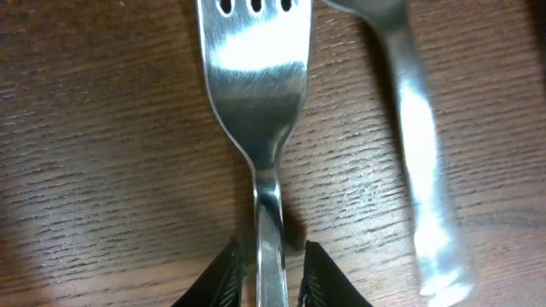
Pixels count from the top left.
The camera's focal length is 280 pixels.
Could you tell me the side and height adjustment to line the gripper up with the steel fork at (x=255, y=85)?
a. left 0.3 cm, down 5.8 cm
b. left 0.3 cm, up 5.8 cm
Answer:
b
